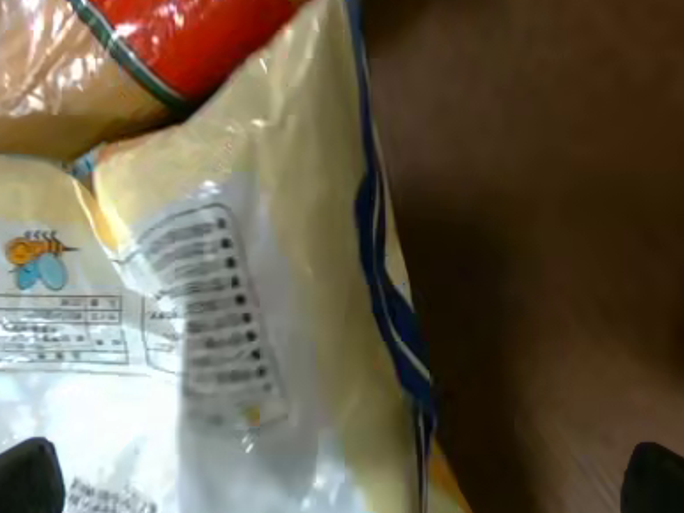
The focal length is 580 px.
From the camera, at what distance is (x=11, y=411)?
15.1cm

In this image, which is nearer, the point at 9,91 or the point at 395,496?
the point at 395,496

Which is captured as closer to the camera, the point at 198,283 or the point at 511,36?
the point at 198,283

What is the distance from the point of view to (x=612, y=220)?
133 millimetres

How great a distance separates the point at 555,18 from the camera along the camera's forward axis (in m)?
0.140

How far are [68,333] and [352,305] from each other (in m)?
0.081

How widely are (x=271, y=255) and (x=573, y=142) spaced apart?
0.272ft

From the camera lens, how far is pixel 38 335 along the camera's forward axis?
0.142 m

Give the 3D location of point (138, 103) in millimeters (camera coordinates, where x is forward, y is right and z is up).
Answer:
(152, -54, 41)

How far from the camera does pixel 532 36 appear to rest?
14.2cm

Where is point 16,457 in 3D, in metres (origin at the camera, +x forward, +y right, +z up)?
(0.084, -0.048, -0.030)

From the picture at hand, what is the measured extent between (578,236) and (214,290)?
0.087m

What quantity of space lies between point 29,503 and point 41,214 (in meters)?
0.075

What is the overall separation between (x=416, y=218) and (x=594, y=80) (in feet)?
0.176

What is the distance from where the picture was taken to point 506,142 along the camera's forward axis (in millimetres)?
144

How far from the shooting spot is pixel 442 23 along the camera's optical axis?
0.152 meters

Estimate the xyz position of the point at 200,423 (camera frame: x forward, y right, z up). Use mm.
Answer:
(104, -26, -30)

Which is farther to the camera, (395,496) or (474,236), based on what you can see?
(474,236)

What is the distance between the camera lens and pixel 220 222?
98mm

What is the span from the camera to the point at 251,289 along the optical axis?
0.098 metres

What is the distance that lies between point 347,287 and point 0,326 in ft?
0.325
